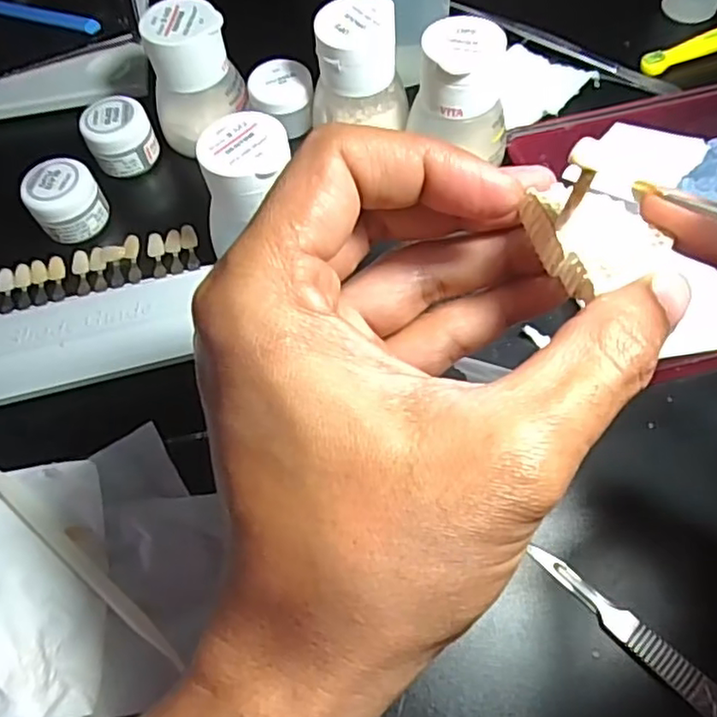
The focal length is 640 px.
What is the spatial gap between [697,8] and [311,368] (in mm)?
376

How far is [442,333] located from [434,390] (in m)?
0.049

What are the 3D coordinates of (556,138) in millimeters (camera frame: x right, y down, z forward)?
(99, -110, 320)

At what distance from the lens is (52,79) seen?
365 millimetres

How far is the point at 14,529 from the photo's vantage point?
237 millimetres

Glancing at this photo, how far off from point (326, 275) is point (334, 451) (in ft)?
0.131

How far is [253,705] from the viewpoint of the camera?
0.125m

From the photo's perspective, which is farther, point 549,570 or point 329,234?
point 549,570

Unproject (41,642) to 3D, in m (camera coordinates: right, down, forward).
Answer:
(-0.105, 0.094, 0.212)

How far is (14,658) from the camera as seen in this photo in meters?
0.208

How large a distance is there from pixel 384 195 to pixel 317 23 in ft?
0.599

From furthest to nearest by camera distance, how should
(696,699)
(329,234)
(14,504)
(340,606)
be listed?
(14,504) > (696,699) > (329,234) > (340,606)

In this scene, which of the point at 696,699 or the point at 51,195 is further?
the point at 51,195

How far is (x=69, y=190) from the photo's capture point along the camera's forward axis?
0.989 ft

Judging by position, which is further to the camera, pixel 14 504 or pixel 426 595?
pixel 14 504

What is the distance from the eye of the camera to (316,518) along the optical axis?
12.4 cm

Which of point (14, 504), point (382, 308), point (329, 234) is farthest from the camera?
point (14, 504)

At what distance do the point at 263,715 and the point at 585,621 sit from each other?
0.136 meters

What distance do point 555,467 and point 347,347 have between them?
48 millimetres

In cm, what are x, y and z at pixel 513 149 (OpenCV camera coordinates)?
(7.8, -10.6, 32.4)

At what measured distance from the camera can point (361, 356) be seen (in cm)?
13.5

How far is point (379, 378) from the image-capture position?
0.134 meters

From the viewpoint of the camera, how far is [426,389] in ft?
0.436
